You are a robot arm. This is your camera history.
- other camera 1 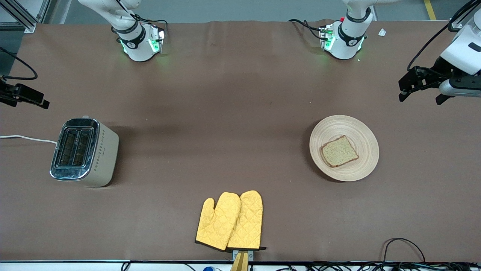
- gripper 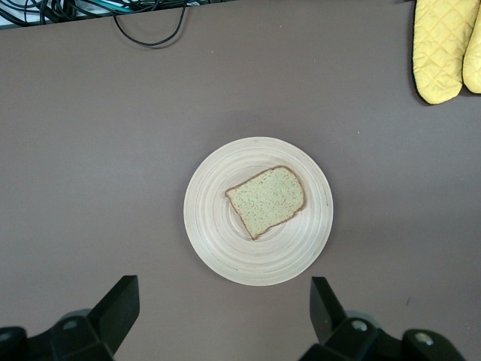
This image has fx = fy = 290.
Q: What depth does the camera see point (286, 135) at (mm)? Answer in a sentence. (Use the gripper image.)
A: Point (286, 135) sits about 625 millimetres away.
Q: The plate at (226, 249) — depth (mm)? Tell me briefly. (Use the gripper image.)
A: Approximately 609 millimetres.
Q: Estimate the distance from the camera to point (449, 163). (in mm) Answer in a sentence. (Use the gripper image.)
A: I'd say 614 millimetres.
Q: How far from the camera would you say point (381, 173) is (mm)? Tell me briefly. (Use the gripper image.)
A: Estimated at 619 millimetres.
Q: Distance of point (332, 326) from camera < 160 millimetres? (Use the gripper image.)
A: yep
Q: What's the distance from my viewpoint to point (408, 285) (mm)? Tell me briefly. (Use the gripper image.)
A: About 621 millimetres from the camera.
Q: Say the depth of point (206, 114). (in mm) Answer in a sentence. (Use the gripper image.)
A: Point (206, 114) sits about 627 millimetres away.
